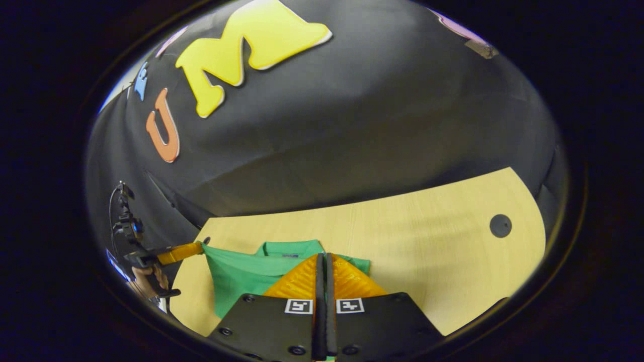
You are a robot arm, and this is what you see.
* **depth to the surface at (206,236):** 19.5 in
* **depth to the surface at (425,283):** 5.9 in
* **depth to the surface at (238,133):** 11.2 in
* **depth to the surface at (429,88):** 6.0 in
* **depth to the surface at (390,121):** 8.3 in
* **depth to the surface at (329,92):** 7.9 in
